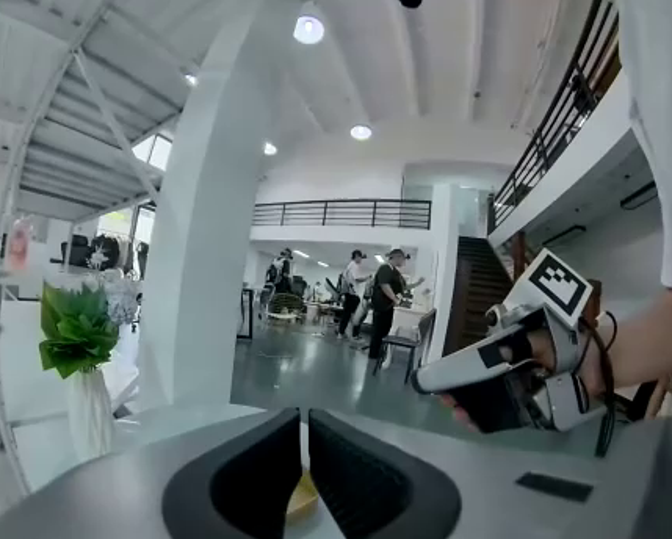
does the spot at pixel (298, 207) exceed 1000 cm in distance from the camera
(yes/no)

No

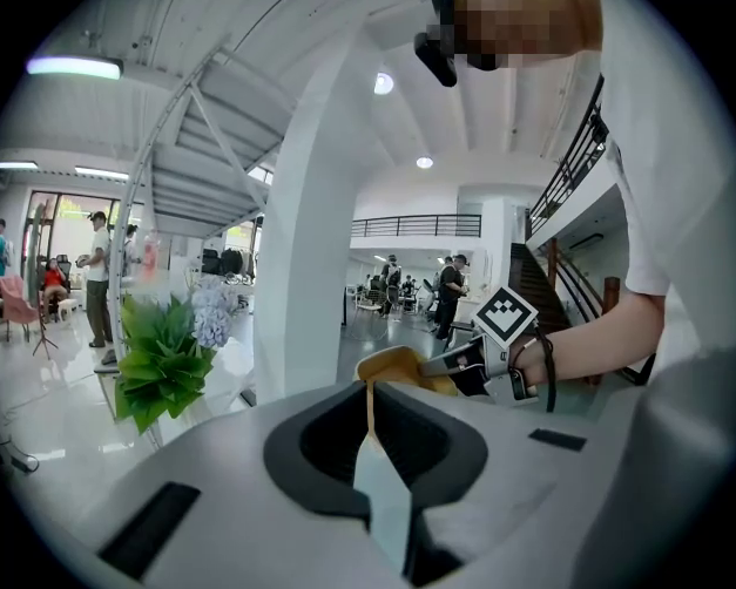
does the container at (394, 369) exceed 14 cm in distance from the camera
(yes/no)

Yes

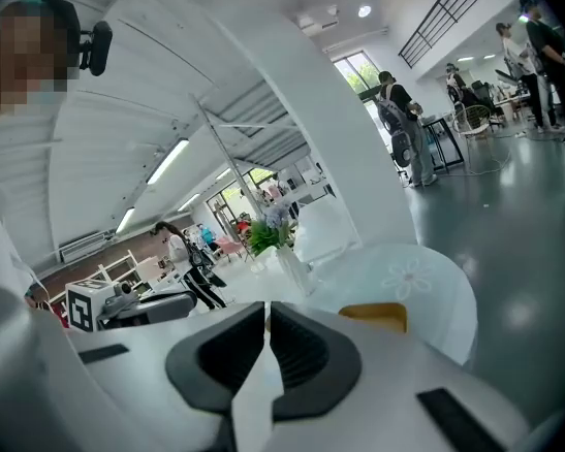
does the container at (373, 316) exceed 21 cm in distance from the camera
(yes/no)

Yes

